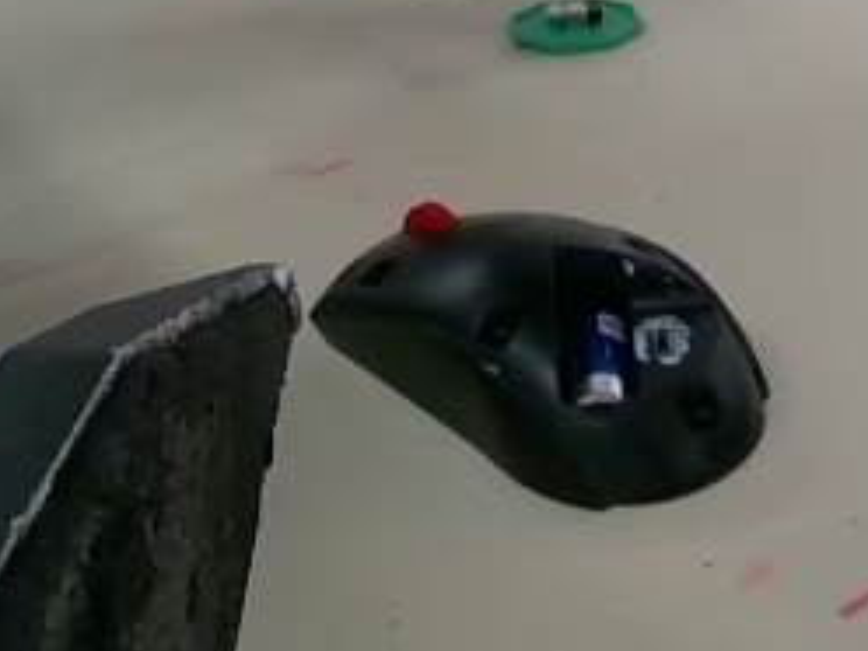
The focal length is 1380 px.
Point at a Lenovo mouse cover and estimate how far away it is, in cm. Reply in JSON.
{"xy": [568, 344], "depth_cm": 27.4}
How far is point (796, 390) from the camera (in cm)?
28.9
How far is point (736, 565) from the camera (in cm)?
24.2
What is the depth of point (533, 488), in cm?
26.0
